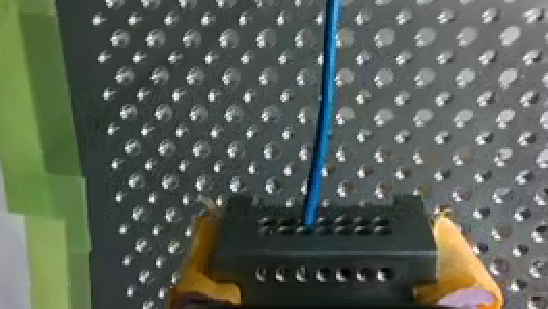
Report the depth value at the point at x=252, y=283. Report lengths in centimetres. That's 11.9 cm.
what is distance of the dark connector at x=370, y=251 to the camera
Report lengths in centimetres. The depth is 11.4 cm.
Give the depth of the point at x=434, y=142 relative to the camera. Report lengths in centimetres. 31.4 cm from the camera.
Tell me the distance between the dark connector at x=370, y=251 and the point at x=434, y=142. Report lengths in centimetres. approx 21.1 cm
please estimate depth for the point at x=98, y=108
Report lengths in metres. That's 0.354 m.
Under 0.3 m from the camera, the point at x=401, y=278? yes
